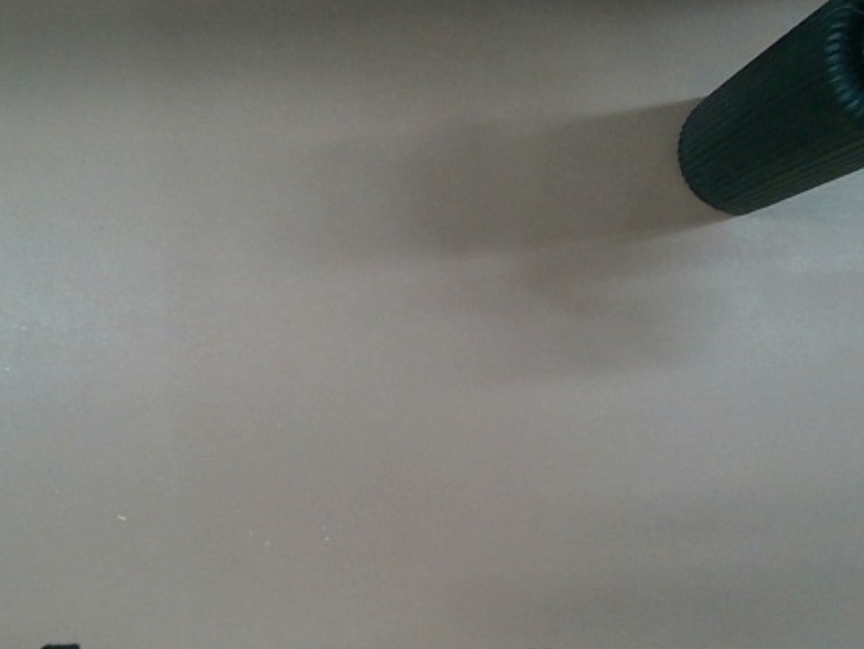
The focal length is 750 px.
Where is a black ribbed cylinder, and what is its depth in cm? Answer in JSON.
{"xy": [818, 109], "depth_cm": 41.1}
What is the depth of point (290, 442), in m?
0.58
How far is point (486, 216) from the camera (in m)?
0.57
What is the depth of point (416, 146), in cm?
57.0
